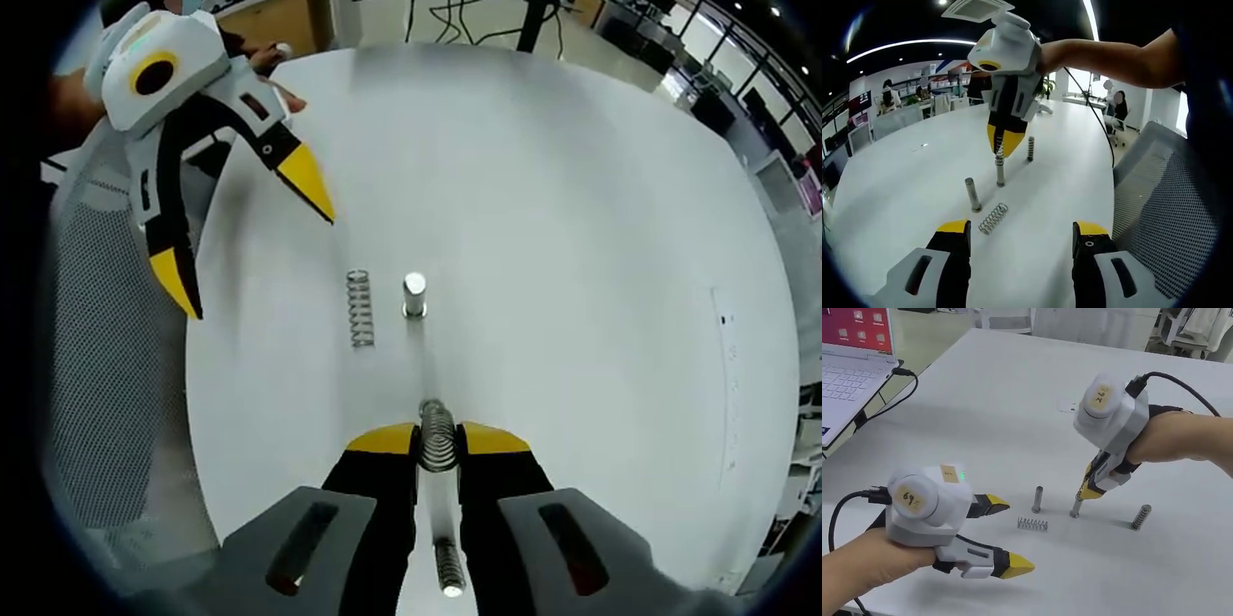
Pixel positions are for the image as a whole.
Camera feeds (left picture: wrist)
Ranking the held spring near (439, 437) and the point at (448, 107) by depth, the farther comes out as the point at (448, 107).
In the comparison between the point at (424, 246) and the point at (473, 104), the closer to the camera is the point at (424, 246).
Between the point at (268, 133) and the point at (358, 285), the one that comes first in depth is the point at (268, 133).
